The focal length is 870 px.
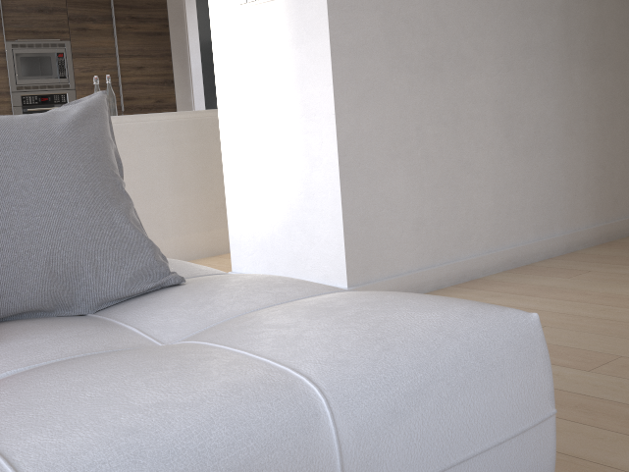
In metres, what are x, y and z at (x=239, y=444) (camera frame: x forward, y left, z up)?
(1.06, 0.09, -0.25)

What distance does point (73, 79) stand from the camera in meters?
7.64

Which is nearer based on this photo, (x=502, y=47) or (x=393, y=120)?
(x=393, y=120)

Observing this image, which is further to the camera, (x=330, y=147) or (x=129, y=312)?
(x=330, y=147)

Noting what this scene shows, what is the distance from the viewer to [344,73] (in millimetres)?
3283

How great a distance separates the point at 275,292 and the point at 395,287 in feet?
6.13

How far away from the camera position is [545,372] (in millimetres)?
1467

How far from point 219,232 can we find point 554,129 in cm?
198

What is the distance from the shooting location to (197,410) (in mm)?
1069

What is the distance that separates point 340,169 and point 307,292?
5.38 ft

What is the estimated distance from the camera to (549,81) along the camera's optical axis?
13.6ft

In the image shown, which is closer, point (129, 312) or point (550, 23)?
point (129, 312)

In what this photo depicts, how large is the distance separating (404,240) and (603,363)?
118 cm

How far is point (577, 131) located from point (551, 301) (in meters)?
1.34

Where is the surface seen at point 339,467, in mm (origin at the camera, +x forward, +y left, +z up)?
(1156, -32, -305)

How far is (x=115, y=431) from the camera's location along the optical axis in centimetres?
101

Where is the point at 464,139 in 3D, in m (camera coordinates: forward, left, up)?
(3.77, -0.64, 0.41)

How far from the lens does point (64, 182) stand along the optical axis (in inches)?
64.2

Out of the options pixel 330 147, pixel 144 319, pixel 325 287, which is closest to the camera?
pixel 144 319

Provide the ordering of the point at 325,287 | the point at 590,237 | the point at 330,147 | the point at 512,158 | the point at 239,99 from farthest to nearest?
the point at 590,237 → the point at 512,158 → the point at 239,99 → the point at 330,147 → the point at 325,287

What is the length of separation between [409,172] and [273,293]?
6.44 feet

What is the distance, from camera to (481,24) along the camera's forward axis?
150 inches

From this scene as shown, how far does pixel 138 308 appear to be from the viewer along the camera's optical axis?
1628mm
